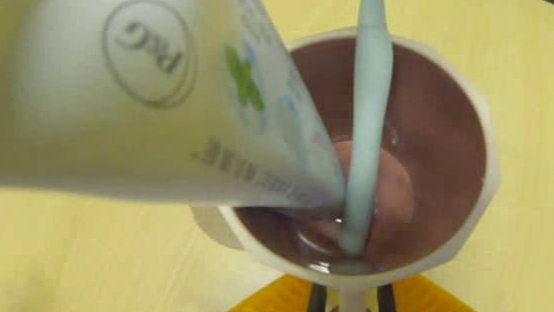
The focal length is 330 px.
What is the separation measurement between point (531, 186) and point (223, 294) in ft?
0.691

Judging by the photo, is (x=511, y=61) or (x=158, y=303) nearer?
(x=158, y=303)

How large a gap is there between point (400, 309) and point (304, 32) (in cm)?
23.8

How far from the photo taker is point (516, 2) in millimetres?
237

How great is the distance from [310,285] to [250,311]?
2.8 cm

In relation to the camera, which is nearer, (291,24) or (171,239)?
(171,239)

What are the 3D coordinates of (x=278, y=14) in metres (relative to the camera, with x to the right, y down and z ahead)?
(-0.004, -0.144, 0.266)

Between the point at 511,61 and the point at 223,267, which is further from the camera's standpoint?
the point at 511,61

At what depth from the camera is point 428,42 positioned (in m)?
0.227

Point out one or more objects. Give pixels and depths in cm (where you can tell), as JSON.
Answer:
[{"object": "cup", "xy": [453, 239], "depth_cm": 7.7}, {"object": "toothbrush", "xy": [371, 59], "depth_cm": 9.5}, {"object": "toothpaste", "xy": [109, 59]}]

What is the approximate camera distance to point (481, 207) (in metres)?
0.076

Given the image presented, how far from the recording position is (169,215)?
7.86 inches

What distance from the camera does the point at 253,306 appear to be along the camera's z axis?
10.4 centimetres

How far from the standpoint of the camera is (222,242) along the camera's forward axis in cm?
18.5

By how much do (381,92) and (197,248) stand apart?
15.1 cm

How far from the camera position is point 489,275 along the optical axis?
146 mm

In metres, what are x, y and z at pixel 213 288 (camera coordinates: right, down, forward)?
(-0.042, 0.089, 0.174)

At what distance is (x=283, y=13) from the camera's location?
26.5cm
